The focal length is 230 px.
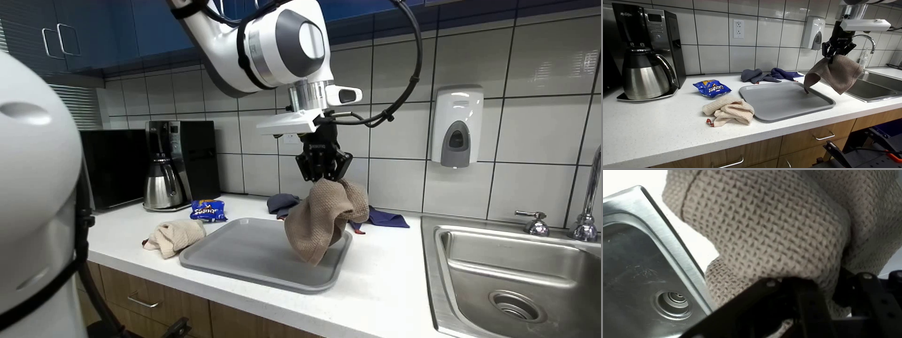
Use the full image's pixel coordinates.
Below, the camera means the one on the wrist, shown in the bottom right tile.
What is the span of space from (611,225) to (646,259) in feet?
0.673

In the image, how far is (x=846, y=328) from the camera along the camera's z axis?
89 millimetres

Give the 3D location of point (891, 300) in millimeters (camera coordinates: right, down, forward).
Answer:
(58, 19, 93)

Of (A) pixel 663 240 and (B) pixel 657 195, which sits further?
(A) pixel 663 240

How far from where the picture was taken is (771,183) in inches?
4.95

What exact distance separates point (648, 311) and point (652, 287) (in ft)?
0.333

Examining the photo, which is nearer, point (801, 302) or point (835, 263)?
point (801, 302)

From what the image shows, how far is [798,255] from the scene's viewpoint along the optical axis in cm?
12.0

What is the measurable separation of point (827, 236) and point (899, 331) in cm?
5.8

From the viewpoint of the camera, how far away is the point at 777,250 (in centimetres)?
12.2

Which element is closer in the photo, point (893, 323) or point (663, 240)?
point (893, 323)

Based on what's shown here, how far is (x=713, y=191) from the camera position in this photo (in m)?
0.127

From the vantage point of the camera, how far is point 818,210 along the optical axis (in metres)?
0.123

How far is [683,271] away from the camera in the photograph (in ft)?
1.405

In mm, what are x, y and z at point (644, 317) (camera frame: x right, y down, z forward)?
(-315, 186, 712)

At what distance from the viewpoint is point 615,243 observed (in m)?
0.570

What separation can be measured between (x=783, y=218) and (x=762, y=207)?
1.3 centimetres
